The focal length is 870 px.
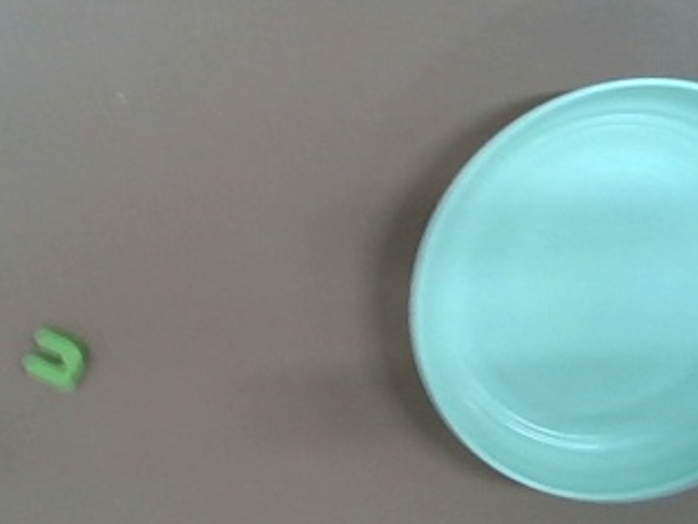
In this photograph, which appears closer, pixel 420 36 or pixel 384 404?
pixel 420 36

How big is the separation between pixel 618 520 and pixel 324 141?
0.813ft

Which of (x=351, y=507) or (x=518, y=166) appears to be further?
(x=351, y=507)

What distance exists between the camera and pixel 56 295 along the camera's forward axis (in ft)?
1.311

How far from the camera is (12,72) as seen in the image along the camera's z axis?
0.376 metres

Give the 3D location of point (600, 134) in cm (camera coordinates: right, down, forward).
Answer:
(11.3, -5.7, 39.7)

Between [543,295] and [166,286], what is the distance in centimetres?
17.8

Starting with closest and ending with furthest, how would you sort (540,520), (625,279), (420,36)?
(420,36) < (625,279) < (540,520)

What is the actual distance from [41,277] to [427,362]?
0.184 m

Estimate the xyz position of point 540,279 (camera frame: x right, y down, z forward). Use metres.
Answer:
(0.090, 0.009, 0.412)

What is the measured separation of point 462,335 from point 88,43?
0.709ft

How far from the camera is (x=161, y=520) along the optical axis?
1.410 ft

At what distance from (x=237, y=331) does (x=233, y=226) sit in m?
0.051

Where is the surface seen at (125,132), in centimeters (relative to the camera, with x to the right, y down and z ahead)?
(-10.1, -5.8, 38.6)

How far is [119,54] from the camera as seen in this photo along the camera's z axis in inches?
14.91

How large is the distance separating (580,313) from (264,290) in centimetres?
15.1

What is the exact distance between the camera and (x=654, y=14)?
1.301 ft

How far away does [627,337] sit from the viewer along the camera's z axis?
423 millimetres

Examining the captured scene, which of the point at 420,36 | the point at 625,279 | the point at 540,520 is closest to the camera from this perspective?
the point at 420,36

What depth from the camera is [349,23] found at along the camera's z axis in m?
0.385

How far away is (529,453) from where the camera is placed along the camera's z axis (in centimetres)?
42.2

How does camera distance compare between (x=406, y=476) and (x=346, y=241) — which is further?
(x=406, y=476)

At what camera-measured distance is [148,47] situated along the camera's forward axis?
1.244 ft
